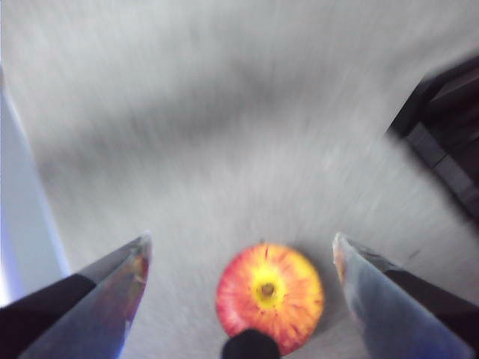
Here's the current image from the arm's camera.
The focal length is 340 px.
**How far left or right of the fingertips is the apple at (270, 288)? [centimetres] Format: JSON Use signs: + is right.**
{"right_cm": 1.5}

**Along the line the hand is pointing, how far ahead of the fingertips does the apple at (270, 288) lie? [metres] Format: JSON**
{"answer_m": 0.051}

